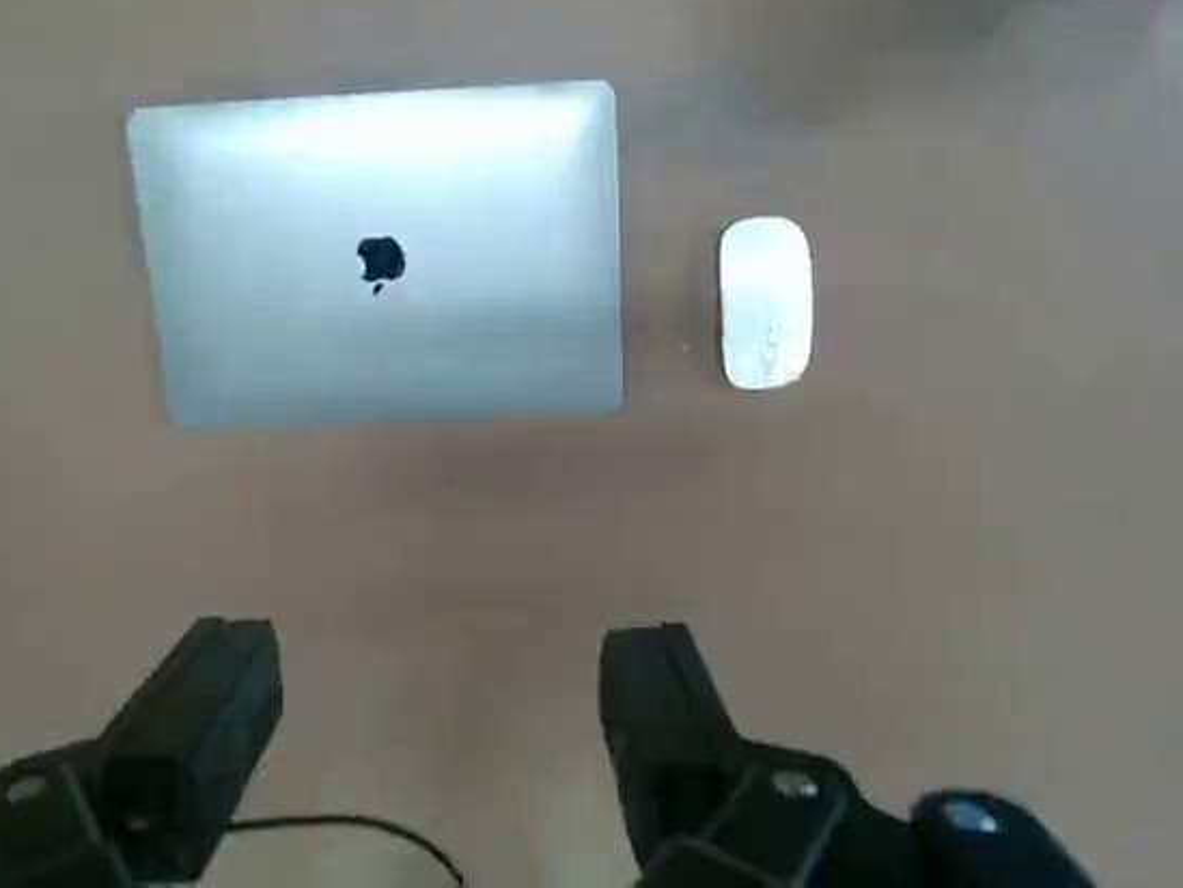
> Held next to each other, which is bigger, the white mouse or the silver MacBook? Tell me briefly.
Probably the silver MacBook.
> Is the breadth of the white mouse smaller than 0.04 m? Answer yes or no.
no
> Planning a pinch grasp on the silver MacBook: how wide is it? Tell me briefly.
0.21 m, roughly.
